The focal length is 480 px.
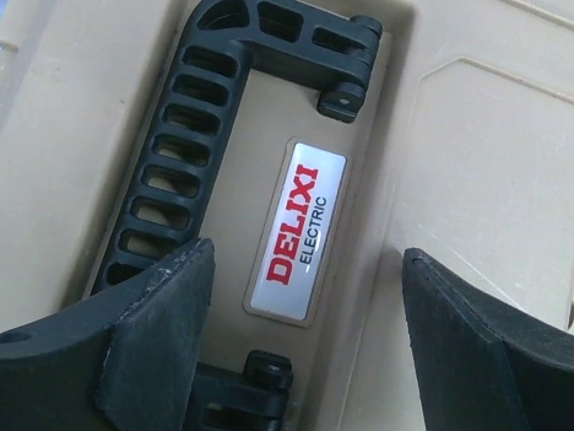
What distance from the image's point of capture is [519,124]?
0.558 feet

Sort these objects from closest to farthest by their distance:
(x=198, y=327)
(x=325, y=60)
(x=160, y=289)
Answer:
(x=160, y=289), (x=198, y=327), (x=325, y=60)

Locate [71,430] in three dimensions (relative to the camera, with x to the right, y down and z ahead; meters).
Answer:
(-0.031, 0.031, 0.070)

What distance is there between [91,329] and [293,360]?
0.287 feet

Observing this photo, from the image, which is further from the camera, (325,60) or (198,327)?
(325,60)

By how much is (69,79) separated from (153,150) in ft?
0.112

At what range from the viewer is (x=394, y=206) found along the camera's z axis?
15.8cm

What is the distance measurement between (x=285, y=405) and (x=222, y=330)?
0.030 m

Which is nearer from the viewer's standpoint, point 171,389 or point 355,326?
point 171,389

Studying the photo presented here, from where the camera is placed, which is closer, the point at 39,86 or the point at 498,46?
the point at 39,86

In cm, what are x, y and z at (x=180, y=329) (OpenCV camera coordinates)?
(-2.6, 2.8, 12.0)

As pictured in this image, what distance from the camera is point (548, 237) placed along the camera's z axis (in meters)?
0.166

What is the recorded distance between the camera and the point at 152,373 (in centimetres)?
10.3

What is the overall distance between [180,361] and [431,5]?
14.6 centimetres

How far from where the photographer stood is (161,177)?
5.91 inches

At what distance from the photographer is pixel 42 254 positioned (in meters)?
0.138

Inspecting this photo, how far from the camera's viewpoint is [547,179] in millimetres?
169

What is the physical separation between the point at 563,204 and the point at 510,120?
0.036m

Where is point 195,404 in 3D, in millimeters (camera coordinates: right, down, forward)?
(-26, 54, 139)

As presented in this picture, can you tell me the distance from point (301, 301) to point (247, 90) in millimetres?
74

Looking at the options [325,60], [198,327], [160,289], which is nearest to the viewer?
[160,289]

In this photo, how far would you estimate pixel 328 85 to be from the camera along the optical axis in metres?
0.164

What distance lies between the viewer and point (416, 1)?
0.168 meters
